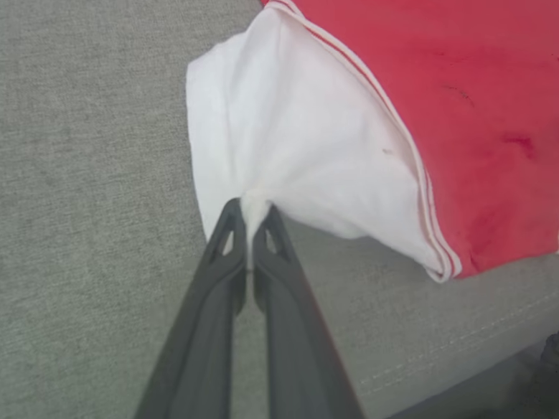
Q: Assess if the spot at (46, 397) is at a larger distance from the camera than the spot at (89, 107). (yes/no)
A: No
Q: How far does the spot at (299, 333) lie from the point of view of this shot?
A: 6.7 centimeters
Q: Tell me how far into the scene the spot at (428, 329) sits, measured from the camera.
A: 17.0 centimeters
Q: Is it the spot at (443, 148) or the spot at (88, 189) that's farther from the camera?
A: The spot at (443, 148)
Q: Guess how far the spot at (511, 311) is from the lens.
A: 18.5 centimeters
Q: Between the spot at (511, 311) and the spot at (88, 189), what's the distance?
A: 21.3 centimeters
